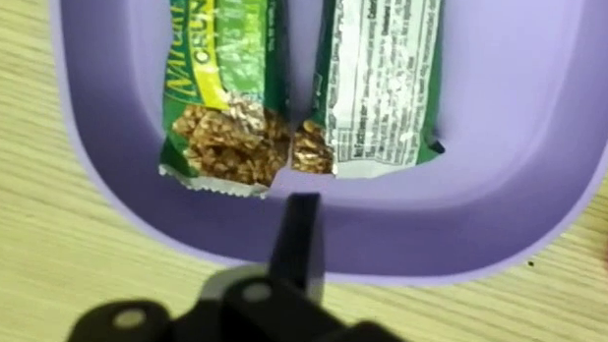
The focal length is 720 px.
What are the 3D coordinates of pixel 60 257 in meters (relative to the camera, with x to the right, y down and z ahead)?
(-0.097, 0.035, 0.305)

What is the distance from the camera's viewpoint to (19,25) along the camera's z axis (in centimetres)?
26.3

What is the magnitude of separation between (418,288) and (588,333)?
77mm

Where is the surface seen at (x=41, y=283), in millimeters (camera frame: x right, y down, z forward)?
(-107, 46, 312)

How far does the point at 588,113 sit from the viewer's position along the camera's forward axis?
0.24 m

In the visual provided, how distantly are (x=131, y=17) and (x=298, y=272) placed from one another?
16.0 cm

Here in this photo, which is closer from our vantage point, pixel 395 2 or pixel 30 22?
pixel 395 2

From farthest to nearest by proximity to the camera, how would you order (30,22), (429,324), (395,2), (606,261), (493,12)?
(429,324), (606,261), (30,22), (493,12), (395,2)

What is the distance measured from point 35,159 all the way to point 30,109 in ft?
0.07

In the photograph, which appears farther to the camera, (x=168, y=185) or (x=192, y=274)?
(x=192, y=274)

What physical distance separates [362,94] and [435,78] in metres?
0.03

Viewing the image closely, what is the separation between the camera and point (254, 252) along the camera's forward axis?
26.4 centimetres

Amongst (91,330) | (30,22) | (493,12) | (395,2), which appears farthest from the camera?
(30,22)

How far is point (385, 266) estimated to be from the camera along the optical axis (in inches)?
10.34

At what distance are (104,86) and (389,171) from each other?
0.10 meters

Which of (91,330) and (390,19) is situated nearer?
(91,330)

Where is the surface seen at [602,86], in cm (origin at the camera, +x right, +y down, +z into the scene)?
(10.0, -2.8, 23.1)

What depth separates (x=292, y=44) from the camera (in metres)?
0.25

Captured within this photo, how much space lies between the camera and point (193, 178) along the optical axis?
0.26 meters

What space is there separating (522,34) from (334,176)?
84 mm

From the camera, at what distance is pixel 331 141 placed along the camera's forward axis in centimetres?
24.7

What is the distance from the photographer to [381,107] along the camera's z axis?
23.2 centimetres

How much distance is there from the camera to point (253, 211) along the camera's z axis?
27.7 cm
